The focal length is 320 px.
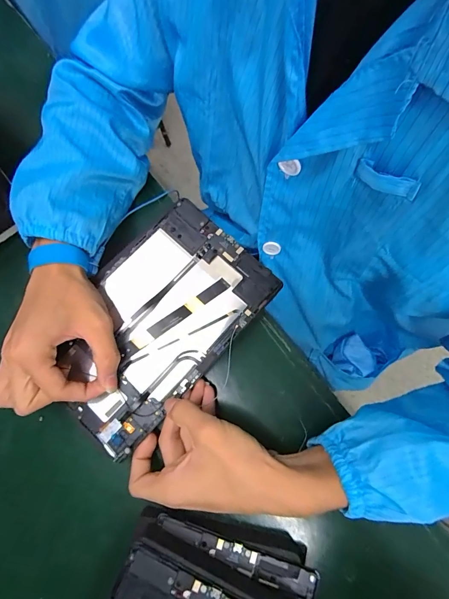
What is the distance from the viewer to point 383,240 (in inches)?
9.47

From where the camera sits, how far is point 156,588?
250 mm

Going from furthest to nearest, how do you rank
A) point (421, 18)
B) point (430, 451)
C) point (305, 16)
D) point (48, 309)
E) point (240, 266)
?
1. point (240, 266)
2. point (48, 309)
3. point (430, 451)
4. point (305, 16)
5. point (421, 18)

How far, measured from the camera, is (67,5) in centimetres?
64.4

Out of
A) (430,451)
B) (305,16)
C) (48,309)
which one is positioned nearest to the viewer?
(305,16)

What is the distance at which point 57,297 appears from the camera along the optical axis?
288mm

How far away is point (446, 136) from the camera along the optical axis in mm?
167

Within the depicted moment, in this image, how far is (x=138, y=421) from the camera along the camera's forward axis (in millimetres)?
307

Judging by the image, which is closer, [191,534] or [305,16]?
[305,16]

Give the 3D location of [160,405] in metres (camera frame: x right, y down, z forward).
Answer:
(-0.063, 0.104, 0.310)

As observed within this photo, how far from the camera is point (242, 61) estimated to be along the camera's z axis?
240 mm

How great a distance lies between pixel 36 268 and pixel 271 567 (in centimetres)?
34.6

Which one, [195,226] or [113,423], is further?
[195,226]

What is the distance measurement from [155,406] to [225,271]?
0.505 ft

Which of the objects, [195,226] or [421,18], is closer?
[421,18]

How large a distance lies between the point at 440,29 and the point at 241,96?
0.152 m

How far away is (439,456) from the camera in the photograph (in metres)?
0.225

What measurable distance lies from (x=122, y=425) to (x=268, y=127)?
0.295m

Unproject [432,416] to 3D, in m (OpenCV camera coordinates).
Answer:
(0.181, 0.102, 0.275)

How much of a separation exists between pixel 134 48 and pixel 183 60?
59 mm

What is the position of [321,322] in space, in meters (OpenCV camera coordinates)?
(0.128, 0.030, 0.418)

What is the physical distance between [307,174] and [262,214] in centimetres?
7.3

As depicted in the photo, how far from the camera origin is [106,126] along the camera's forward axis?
0.325 metres
